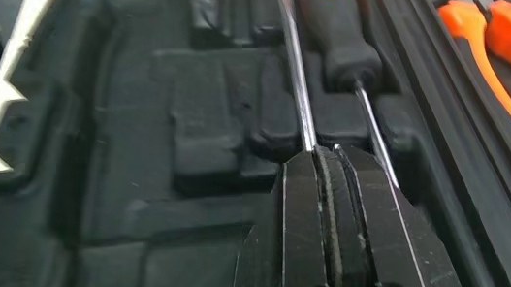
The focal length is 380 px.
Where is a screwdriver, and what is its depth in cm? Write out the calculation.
Position in the image: (353, 65)
Edges: (325, 80), (380, 61)
Apparent size = sqrt((380 - 325)**2 + (80 - 61)**2) = 58 px
True size ~ 2.2 cm
Depth = focal length * true size / apparent size = 380 * 2.2 / 58 = 14.4 cm
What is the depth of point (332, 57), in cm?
14.5
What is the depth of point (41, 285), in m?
0.097
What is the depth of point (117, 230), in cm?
11.6
